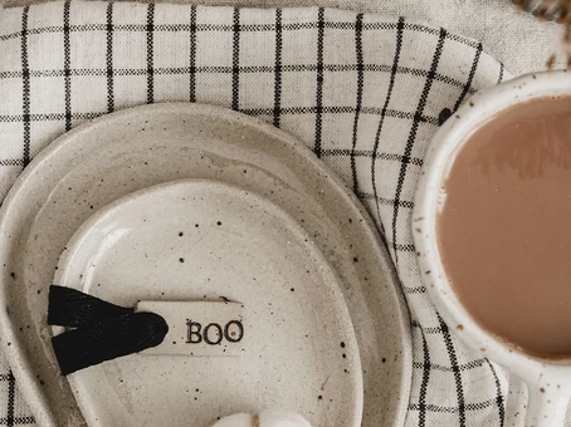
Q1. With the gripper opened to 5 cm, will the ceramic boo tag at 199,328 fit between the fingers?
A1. yes

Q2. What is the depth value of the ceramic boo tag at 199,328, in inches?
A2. 20.1 in

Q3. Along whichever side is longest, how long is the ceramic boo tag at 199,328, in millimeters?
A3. 41 mm

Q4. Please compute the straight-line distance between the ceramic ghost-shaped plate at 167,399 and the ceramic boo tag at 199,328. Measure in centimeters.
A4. 2.8 cm

